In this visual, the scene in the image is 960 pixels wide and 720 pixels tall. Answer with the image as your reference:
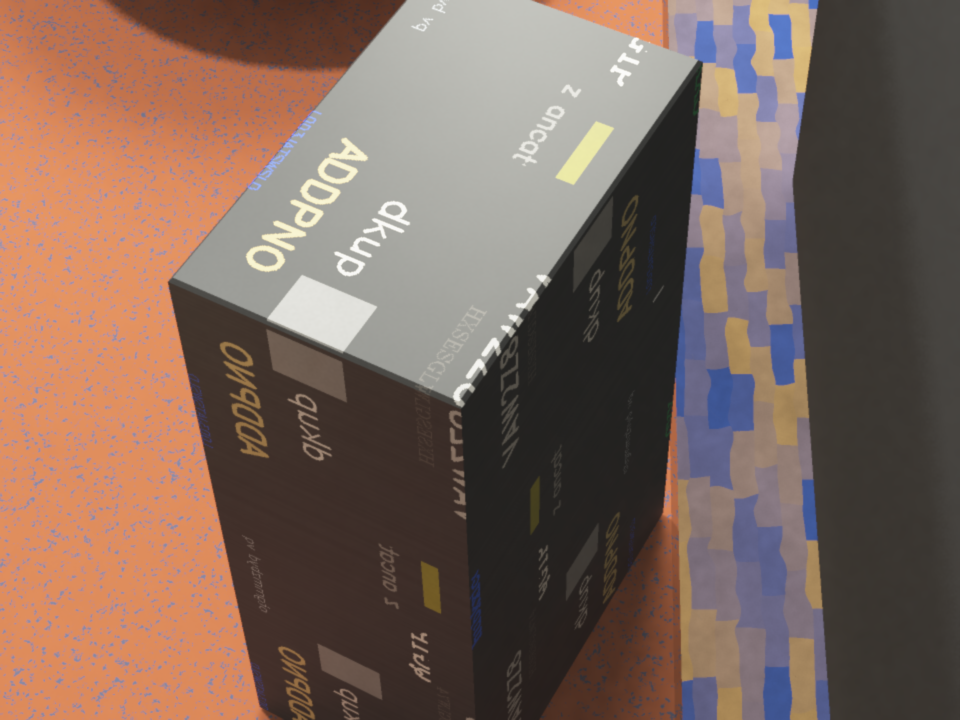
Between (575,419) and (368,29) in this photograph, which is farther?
(368,29)

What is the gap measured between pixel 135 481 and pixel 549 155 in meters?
0.197

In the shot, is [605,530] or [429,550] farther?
[605,530]

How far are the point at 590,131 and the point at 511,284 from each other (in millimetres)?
41

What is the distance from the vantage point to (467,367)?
356 mm

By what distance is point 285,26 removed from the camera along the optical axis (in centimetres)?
64.6

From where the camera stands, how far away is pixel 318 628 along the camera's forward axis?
1.460ft

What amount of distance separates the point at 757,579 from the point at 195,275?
111.2cm

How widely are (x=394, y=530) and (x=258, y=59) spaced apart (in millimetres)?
278

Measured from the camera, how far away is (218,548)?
52.5 centimetres

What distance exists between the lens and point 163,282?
0.581 m

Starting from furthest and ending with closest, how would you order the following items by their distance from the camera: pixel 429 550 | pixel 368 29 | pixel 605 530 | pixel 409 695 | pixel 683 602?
1. pixel 683 602
2. pixel 368 29
3. pixel 605 530
4. pixel 409 695
5. pixel 429 550

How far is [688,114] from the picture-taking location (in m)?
0.408

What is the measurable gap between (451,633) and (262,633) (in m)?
0.065

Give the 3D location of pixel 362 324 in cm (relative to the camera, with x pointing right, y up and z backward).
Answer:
(-2.1, 0.6, -36.2)

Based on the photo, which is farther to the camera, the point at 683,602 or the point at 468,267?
the point at 683,602

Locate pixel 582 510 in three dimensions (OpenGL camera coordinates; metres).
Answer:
(0.023, -0.033, -0.452)

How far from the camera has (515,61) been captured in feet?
1.323

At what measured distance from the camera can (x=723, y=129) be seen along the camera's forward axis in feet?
5.631

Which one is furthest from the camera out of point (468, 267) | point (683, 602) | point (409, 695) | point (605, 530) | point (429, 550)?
point (683, 602)

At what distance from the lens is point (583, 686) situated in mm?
497

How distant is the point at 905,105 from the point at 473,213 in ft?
2.558

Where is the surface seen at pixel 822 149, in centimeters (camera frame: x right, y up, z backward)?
(24.8, 15.3, -148.0)
